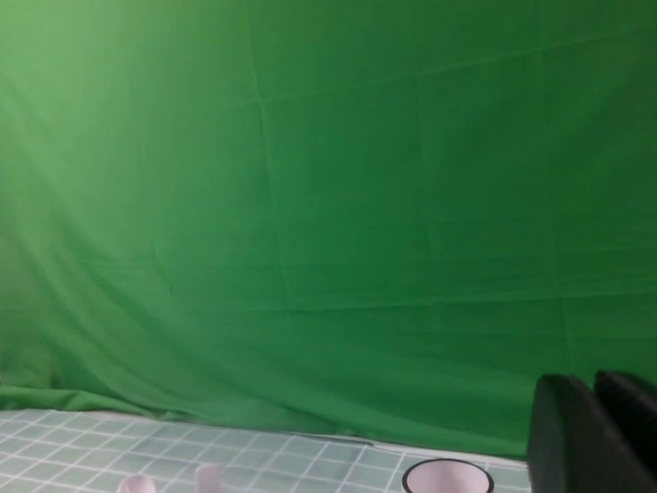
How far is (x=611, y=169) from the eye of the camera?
63.3cm

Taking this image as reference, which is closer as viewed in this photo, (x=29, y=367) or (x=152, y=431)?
(x=152, y=431)

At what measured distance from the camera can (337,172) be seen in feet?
2.432

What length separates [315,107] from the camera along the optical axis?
0.740 metres

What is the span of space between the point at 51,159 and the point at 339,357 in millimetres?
501

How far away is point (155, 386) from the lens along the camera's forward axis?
0.879 meters

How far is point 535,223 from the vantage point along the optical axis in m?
0.667

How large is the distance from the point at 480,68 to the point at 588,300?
275 mm

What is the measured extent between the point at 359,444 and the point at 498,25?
50.1cm

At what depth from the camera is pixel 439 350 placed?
722mm

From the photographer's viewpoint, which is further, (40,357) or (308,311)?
(40,357)

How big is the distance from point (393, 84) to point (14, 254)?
622 mm

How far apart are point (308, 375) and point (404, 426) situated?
137 mm

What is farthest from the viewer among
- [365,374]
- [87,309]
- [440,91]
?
[87,309]

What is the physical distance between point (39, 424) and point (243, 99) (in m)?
0.527

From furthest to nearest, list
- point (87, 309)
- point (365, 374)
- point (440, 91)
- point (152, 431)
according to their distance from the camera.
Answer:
point (87, 309)
point (152, 431)
point (365, 374)
point (440, 91)

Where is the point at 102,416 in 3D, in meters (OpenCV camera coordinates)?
(-0.316, 0.238, 0.885)

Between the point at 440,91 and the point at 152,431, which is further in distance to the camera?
the point at 152,431

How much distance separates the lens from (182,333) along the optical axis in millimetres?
854

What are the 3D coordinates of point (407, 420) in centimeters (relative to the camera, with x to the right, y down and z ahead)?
(9.5, 21.0, 73.9)

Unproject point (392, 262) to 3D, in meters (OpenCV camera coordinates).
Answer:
(0.076, 0.019, 0.731)

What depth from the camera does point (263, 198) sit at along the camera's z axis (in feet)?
2.570

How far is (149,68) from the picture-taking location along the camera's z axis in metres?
0.820
